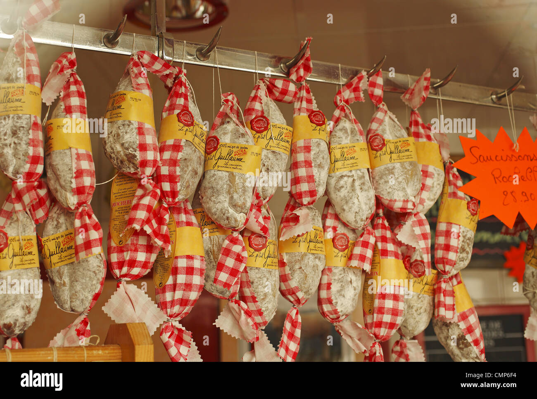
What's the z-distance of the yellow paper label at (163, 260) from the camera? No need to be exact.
About 101 cm.
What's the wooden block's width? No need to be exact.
Somewhere near 5 cm.
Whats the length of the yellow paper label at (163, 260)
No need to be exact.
Somewhere around 9 cm.
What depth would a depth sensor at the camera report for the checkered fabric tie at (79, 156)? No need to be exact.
It's roughly 96 cm from the lens.
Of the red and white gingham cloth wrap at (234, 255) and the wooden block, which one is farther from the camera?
The red and white gingham cloth wrap is the more distant one.
